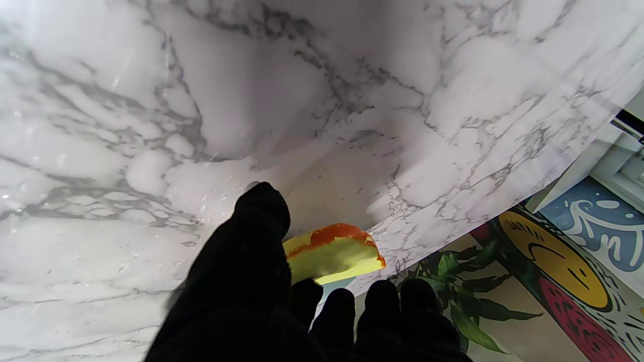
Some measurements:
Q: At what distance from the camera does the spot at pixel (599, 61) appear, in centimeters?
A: about 19.4 centimeters
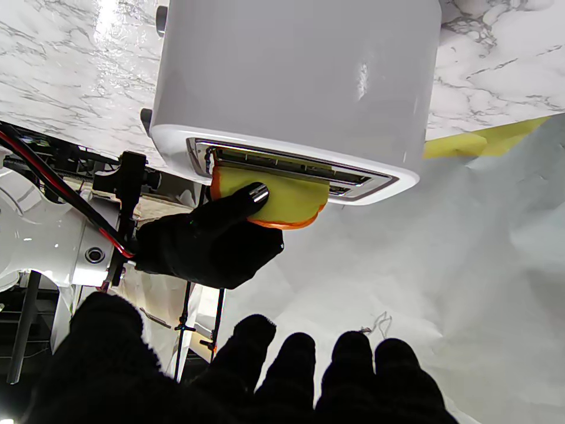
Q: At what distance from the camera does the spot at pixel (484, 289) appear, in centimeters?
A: about 72.0 centimeters
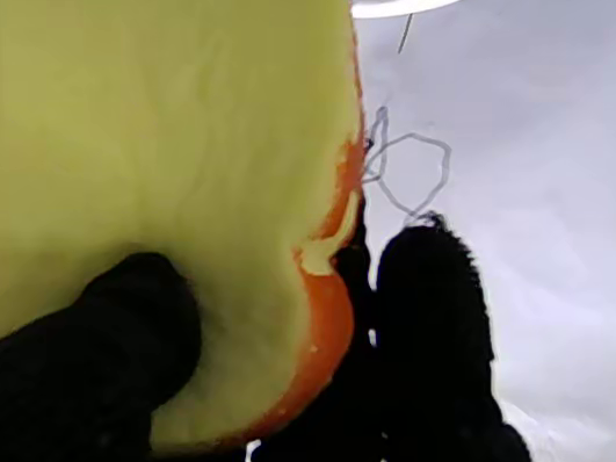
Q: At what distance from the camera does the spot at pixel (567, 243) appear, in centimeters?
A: about 67.5 centimeters
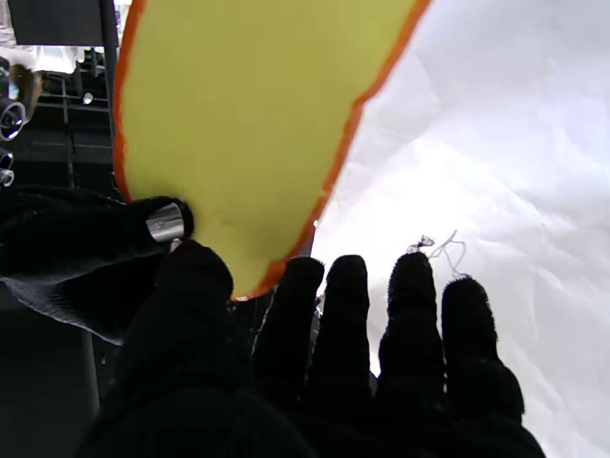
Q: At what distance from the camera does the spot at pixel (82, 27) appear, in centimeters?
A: about 105.8 centimeters
